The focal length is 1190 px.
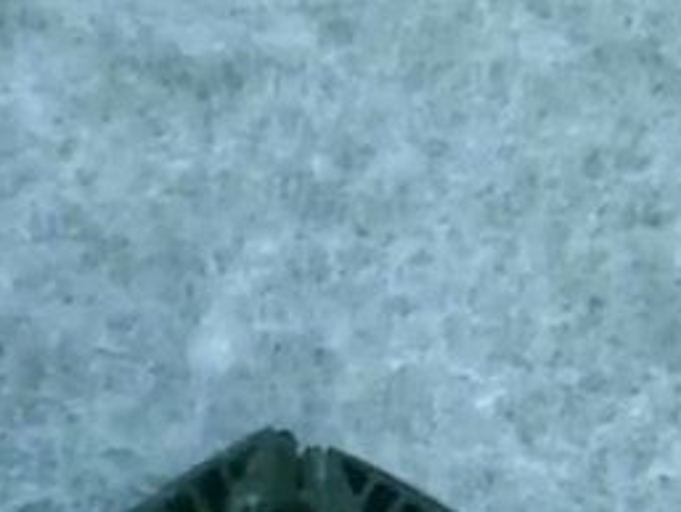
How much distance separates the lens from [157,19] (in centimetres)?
13.5

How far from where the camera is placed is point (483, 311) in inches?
5.16

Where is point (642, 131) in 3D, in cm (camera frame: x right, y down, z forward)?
(3.4, -1.4, 13.3)

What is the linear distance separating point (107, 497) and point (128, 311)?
0.020 meters

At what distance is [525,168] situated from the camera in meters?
0.133

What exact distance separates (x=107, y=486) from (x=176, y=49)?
48mm

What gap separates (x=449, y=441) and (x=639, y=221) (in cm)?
3.2

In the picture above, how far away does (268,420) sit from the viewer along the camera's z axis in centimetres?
13.0

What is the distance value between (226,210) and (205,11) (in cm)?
2.3

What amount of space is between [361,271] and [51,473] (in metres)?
0.039

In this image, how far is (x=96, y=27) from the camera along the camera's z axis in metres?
0.135

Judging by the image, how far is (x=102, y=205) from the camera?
13.2 centimetres

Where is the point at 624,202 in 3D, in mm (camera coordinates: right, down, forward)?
(32, -6, 132)

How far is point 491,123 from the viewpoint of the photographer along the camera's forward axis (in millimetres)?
133

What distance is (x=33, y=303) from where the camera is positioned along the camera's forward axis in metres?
0.131

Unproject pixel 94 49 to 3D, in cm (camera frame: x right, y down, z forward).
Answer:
(-2.7, -2.3, 13.4)

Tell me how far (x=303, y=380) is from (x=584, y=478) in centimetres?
3.3

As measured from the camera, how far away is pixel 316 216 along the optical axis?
0.434 feet
